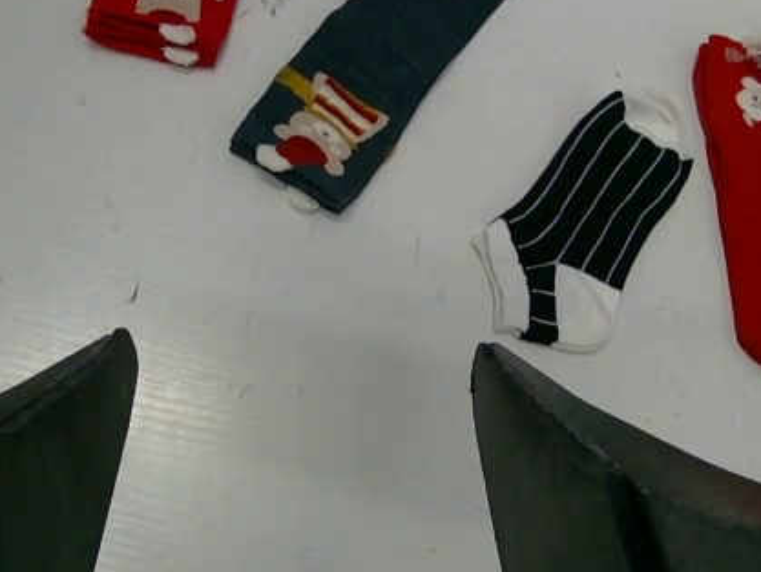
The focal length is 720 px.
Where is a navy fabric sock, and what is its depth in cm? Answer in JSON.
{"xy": [331, 116], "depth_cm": 43.4}
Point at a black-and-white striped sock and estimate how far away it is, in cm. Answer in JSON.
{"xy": [559, 253], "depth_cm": 43.6}
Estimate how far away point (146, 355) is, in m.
0.379
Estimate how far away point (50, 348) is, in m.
0.371
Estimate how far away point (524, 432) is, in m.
0.111
